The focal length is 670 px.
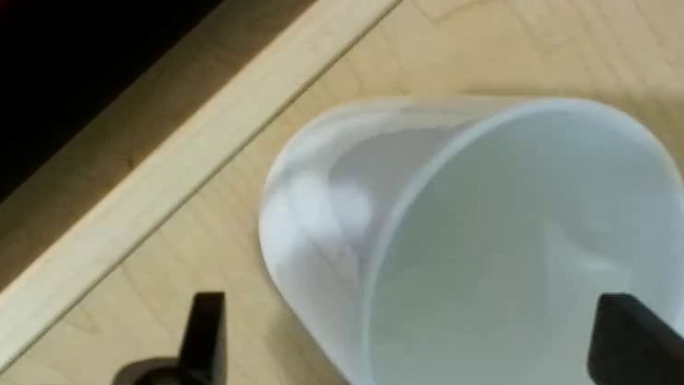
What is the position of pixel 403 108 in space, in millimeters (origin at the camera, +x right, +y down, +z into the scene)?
(16, -22, 184)

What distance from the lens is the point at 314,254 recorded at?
0.568 ft

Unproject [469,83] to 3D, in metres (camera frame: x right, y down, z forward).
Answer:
(0.045, -0.038, 0.245)

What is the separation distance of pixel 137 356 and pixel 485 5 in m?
0.170

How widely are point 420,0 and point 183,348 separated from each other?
0.154 metres

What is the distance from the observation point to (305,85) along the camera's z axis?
0.225 metres

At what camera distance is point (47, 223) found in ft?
0.777

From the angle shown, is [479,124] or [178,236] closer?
[479,124]

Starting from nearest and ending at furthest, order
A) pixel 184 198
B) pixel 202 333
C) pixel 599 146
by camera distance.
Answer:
pixel 202 333 → pixel 599 146 → pixel 184 198

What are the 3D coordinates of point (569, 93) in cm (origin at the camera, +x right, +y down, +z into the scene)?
(8.4, -3.7, 26.2)

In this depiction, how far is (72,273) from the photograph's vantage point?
20.9cm

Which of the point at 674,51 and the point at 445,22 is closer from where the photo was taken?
the point at 445,22

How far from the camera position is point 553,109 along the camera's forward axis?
0.141 m

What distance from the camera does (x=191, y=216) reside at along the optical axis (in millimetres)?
221

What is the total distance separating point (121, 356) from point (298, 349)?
0.064m

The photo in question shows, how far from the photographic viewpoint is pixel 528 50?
0.824ft

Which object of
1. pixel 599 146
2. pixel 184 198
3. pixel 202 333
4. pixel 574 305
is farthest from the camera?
pixel 184 198

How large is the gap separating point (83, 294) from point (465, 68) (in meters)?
0.151

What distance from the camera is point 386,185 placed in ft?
0.468

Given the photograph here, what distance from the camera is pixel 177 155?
215mm

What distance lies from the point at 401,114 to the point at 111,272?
0.109 m

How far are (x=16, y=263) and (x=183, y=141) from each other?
72 mm

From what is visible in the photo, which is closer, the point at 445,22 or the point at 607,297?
the point at 607,297
